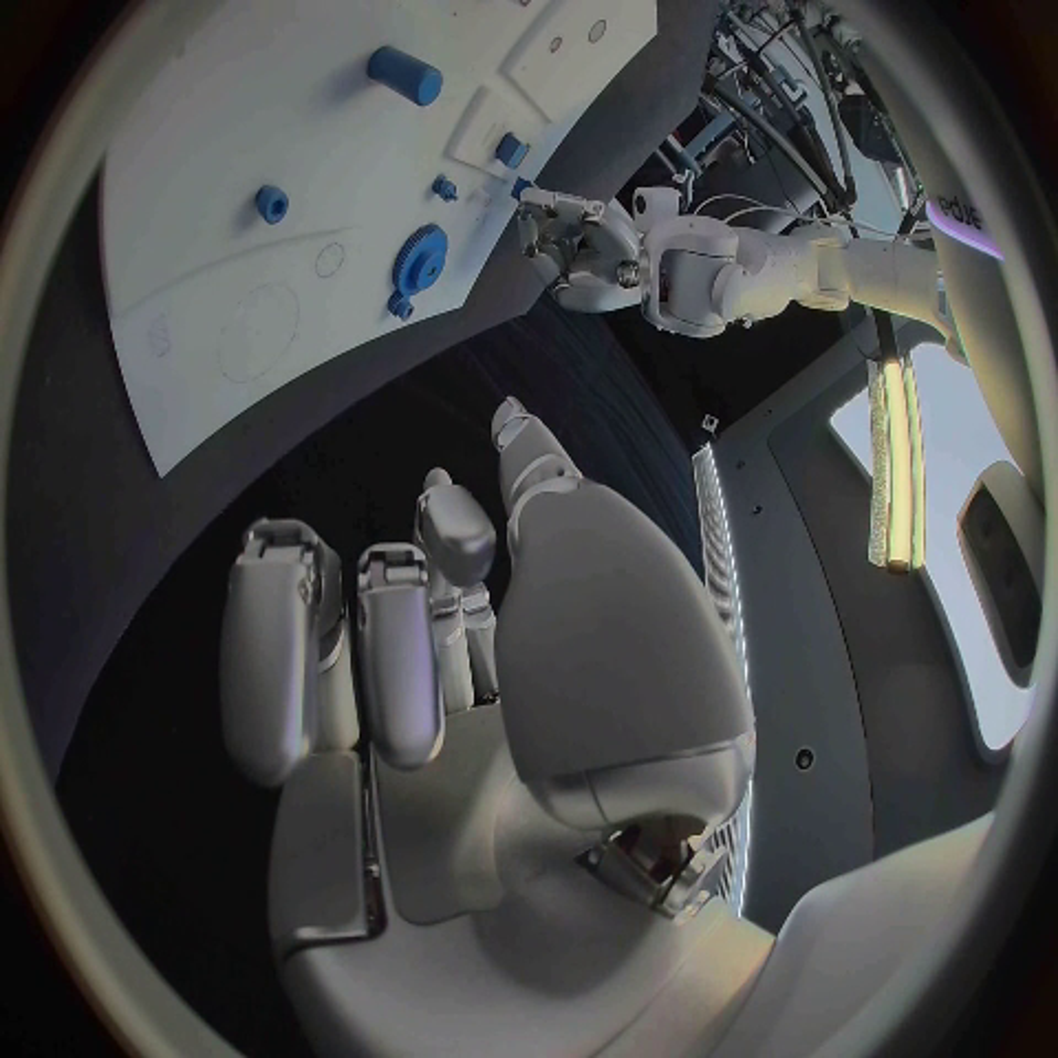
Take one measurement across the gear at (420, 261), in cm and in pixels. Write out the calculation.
True span ≈ 5.8 cm
Endpoints: (404, 294), (438, 227)
Span in the image = √((438 − 404)² + (294 − 227)²) = 75 px
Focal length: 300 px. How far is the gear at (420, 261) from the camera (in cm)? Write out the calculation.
Depth = focal length × true span / span in the image = 300 × 5.8 / 75 = 23.2 cm
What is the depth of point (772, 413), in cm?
190.3
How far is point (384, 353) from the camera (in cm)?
32.5
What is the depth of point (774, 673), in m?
1.030
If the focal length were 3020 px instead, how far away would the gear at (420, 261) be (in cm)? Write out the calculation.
Depth = focal length × true span / span in the image = 3020 × 5.8 / 75 = 233.5 cm
